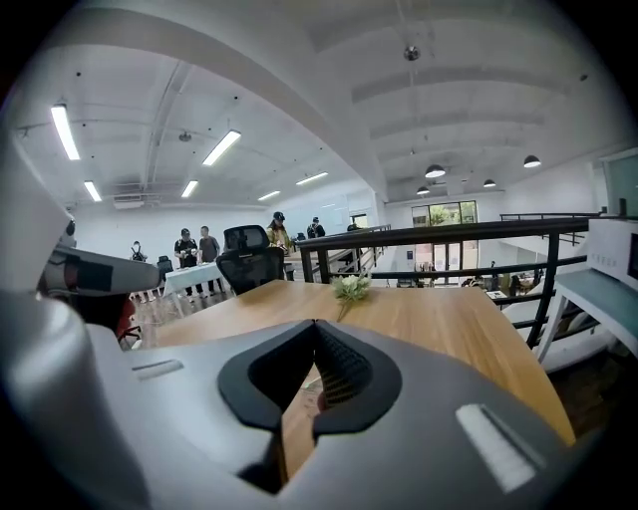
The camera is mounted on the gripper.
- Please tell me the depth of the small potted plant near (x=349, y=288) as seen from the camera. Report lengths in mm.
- approx. 656 mm
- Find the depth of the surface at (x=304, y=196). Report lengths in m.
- approx. 6.140 m
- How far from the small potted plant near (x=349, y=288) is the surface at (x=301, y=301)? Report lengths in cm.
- approx. 24.2 cm
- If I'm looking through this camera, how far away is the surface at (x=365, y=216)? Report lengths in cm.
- approx. 543.9 cm
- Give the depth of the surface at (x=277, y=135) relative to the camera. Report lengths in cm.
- approx. 337.2 cm
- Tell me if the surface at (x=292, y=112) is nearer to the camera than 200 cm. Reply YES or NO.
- YES
